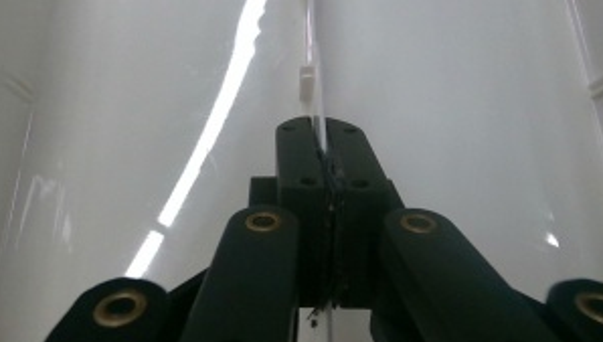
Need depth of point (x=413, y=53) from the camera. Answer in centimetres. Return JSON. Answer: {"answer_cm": 19.2}
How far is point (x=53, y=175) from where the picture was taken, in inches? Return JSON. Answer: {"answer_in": 7.0}
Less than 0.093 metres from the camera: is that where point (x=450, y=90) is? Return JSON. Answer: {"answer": false}
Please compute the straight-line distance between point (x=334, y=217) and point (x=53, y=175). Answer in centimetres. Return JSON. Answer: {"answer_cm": 14.1}
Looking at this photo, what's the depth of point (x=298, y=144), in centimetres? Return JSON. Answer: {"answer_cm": 11.0}
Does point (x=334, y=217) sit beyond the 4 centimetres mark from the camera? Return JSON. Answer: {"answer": true}
